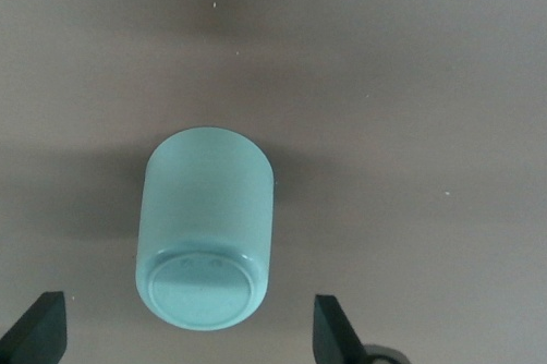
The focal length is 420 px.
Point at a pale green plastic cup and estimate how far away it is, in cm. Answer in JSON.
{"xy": [205, 226], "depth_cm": 17.4}
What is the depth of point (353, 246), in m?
0.27
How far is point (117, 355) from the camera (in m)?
0.32
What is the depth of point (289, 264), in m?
0.28
